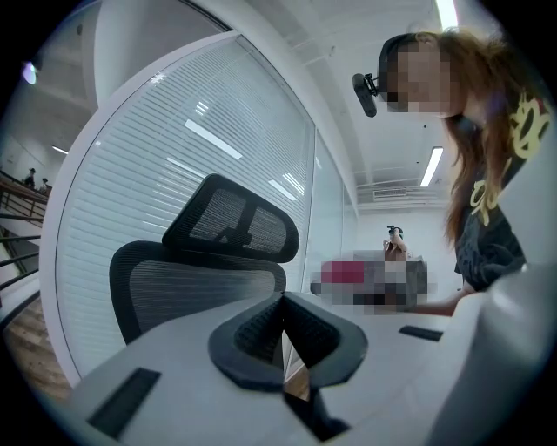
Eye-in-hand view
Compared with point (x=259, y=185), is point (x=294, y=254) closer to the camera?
yes
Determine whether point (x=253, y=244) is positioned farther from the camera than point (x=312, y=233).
no
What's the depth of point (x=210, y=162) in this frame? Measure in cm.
39.9
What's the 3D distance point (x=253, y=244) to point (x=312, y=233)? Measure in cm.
66.6
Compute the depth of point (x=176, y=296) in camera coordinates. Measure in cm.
22.3
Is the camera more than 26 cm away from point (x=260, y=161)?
yes
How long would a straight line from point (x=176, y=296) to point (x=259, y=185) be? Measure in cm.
51.2
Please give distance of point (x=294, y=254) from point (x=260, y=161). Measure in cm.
45.8
